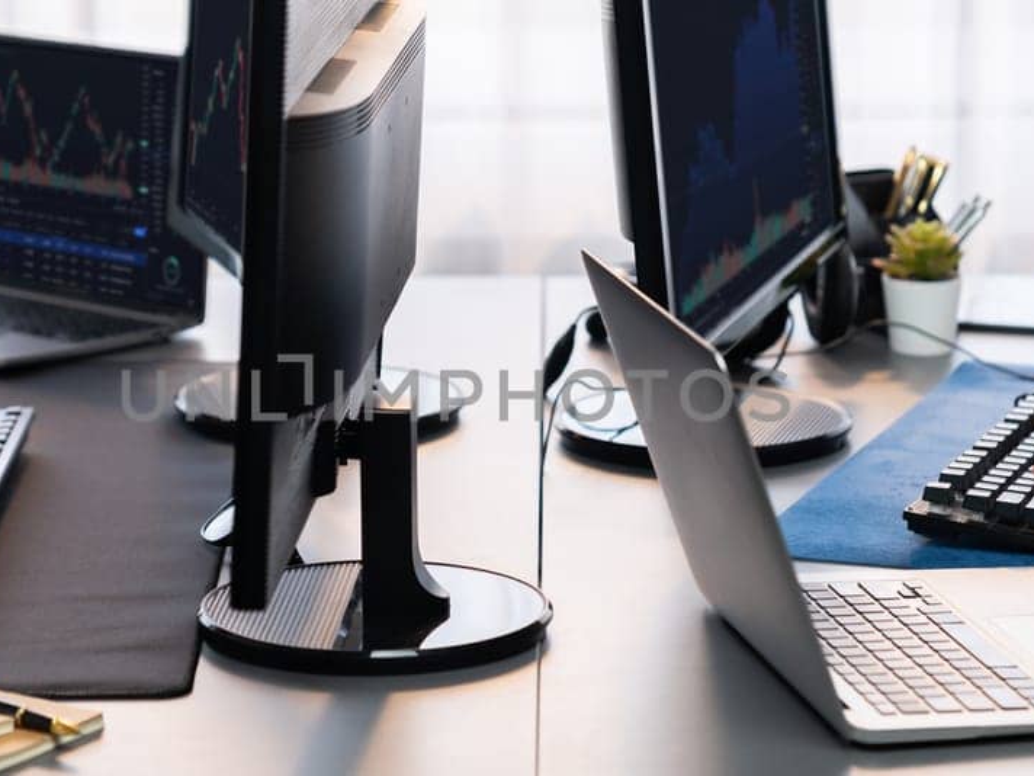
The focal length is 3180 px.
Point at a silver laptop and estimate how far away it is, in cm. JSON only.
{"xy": [886, 613], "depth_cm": 199.4}
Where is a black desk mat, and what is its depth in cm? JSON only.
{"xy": [12, 608], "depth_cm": 206.9}
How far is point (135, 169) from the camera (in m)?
2.892
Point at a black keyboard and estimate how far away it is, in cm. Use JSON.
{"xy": [1026, 497], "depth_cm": 218.8}
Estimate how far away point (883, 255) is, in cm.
297.4
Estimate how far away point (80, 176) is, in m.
2.937
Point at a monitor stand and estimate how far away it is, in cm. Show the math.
Position in the image: (381, 589)
Endpoints: (201, 621), (543, 593)
Apparent size = √((543 − 201)² + (621 − 593)²) = 343 px
Actual size ≈ 21.7 cm
Distance from the camera = focal length × actual size / apparent size = 3180 × 21.7 / 343 = 201.2 cm
